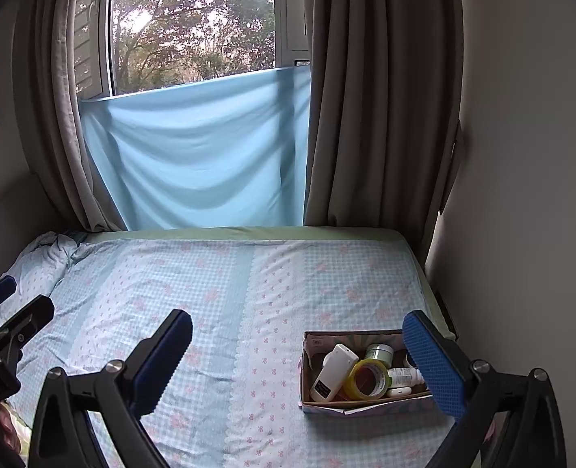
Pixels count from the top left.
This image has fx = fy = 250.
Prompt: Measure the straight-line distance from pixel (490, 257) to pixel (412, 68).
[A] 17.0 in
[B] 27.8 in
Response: [B] 27.8 in

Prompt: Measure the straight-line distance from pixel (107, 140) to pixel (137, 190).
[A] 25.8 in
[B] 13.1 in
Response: [B] 13.1 in

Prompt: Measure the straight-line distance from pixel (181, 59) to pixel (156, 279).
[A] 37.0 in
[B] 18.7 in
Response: [A] 37.0 in

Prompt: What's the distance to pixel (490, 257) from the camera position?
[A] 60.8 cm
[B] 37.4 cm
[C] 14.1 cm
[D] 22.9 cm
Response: [A] 60.8 cm

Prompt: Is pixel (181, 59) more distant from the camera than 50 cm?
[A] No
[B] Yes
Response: [B] Yes

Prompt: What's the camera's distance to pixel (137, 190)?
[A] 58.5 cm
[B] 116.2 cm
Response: [B] 116.2 cm

